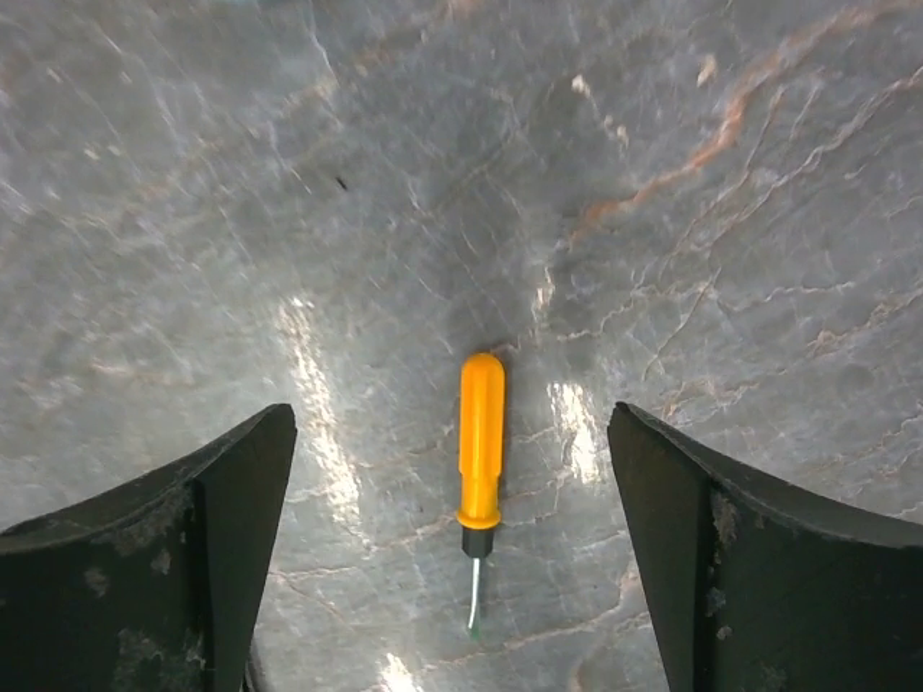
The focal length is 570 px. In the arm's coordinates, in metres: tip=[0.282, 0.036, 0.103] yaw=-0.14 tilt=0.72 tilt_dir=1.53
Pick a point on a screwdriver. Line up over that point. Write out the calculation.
Screwdriver: at (482, 371)
Going straight down, the gripper lands at: (468, 356)
Error right in the image ≈ 0.006 m
Error up in the image ≈ -0.004 m
Image right, in the arm's axes = (cos(yaw), sin(yaw)) = (cos(-0.14), sin(-0.14)) = (0.990, -0.140)
Image up, in the arm's axes = (-sin(yaw), cos(yaw)) = (0.140, 0.990)
Move = error right × image right + error up × image up = 0.006 × (0.990, -0.140) + (-0.004) × (0.140, 0.990) = (0.005, -0.005) m
New position = tip + move = (0.282, 0.036) + (0.005, -0.005) = (0.287, 0.031) m
Distance to move = √(0.005² + (-0.005)²) = 0.007 m
Lined up before moving (within 0.02 m)? 0.007 < 0.02, so yes
